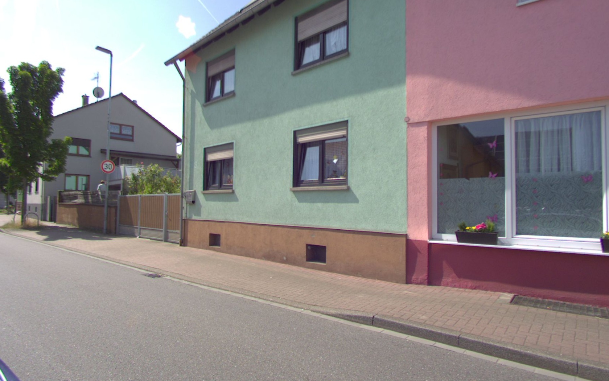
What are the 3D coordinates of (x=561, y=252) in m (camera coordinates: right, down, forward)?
(3.46, 0.81, 5.10)

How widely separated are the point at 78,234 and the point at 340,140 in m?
14.4

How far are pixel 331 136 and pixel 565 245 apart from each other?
14.1ft

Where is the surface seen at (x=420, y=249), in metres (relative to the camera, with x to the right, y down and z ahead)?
(1.94, 0.97, 6.20)

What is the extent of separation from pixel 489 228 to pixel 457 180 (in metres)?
1.45

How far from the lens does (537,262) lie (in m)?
5.29

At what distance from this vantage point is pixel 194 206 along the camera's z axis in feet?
36.6

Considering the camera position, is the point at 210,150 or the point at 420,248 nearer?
the point at 420,248

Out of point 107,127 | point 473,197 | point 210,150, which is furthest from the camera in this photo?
point 107,127

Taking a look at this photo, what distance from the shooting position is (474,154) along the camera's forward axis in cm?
705

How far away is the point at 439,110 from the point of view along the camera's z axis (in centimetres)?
610

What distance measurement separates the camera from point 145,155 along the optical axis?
30.3 m

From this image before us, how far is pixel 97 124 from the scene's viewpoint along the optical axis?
2764 cm

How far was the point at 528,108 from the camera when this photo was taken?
5.49 metres

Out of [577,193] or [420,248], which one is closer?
[577,193]

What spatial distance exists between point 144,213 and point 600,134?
44.2 feet

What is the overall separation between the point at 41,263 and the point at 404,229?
8.54 meters

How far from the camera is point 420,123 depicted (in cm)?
628

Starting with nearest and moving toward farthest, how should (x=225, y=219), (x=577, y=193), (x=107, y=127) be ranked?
(x=577, y=193) → (x=225, y=219) → (x=107, y=127)

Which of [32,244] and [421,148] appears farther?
[32,244]

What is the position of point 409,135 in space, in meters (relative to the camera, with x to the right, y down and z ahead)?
(1.83, -0.94, 6.42)

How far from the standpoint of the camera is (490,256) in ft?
18.4

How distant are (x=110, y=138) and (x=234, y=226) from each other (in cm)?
2378
